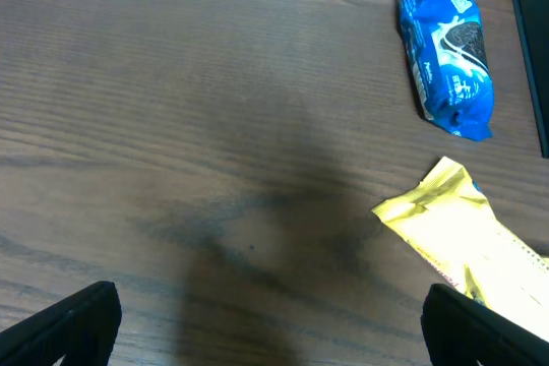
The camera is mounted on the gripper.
left or right of the jaws: the yellow packet at pixel (441,218)
Right

Based on the wrist camera, what up or down move of the end effector aligns it with the blue Oreo pack at pixel (441,21) (centimetres)?
7.3 cm up

quick check: the blue Oreo pack at pixel (441,21) left or right of the tool tip
Right

Distance from the jaw tips to the yellow packet at pixel (441,218) along the approach axis (centimetres)?
8.7 cm

